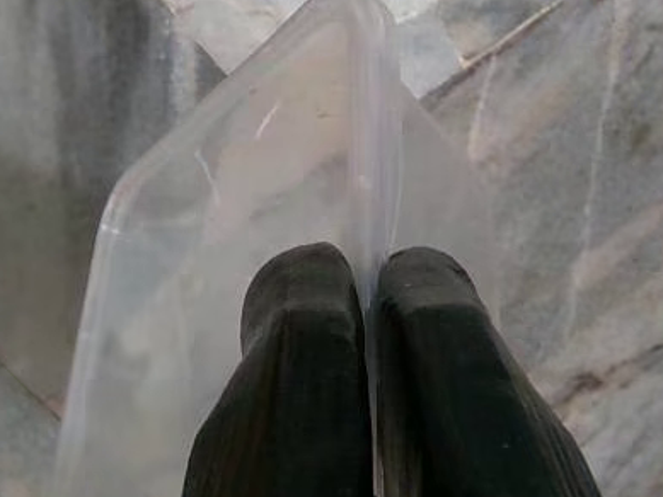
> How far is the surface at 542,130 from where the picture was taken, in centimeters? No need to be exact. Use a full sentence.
The surface at 542,130 is at a depth of 72 cm.
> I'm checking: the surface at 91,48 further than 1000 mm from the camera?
no
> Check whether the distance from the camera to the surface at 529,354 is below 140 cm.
yes
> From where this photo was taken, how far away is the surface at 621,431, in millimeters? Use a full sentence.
From the lens, the surface at 621,431 is about 804 mm away.
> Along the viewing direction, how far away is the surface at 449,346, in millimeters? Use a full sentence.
From the lens, the surface at 449,346 is about 68 mm away.
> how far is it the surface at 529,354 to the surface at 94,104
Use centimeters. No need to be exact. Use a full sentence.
A string stretched from the surface at 529,354 to the surface at 94,104 would measure 51 cm.
